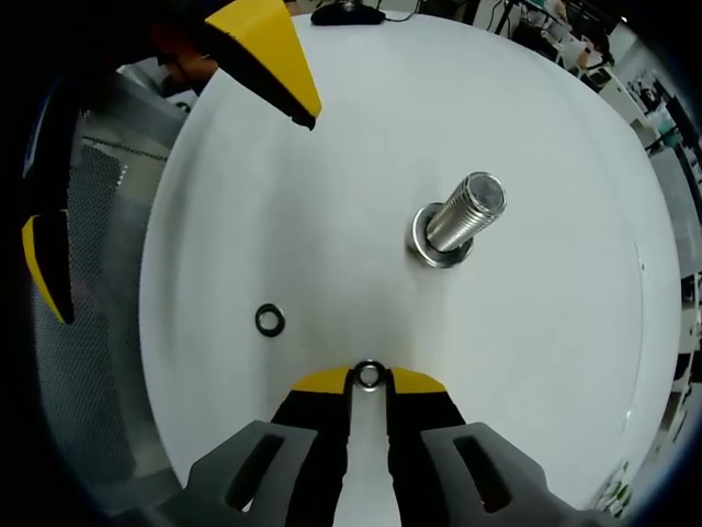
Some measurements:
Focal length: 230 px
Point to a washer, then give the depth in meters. [370, 374], 0.12 m
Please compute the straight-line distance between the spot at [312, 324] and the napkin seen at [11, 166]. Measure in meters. No napkin in view
